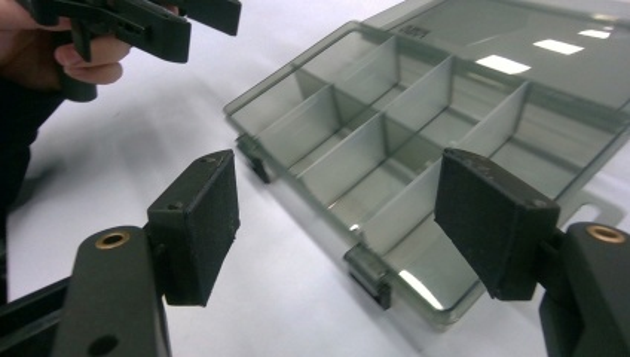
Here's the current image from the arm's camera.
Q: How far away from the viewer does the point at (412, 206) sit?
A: The camera is 6.5 inches from the point at (412, 206).
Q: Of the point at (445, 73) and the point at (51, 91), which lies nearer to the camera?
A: The point at (445, 73), it seems.
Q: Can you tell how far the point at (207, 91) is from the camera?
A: Maybe 13.2 inches.
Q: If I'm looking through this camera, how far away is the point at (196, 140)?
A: Estimated at 11.5 inches.
